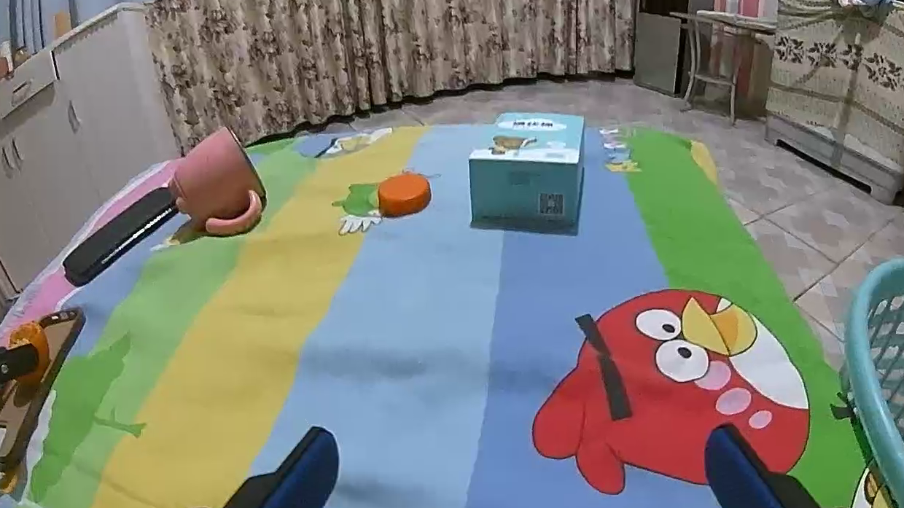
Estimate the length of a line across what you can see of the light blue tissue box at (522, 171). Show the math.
Actual size ≈ 7.2 cm
Edge pixels: (469, 170), (582, 173)
Apparent size = √((582 − 469)² + (173 − 170)²) = 113 px
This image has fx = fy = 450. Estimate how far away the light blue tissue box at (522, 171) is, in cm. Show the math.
Depth = focal length × actual size ÷ apparent size = 450 × 7.2 ÷ 113 = 28.7 cm
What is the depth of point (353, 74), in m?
2.010
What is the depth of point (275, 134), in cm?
200.2
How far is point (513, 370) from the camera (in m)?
0.198
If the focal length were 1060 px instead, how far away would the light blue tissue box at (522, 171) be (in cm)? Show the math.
Depth = focal length × actual size ÷ apparent size = 1060 × 7.2 ÷ 113 = 67.5 cm
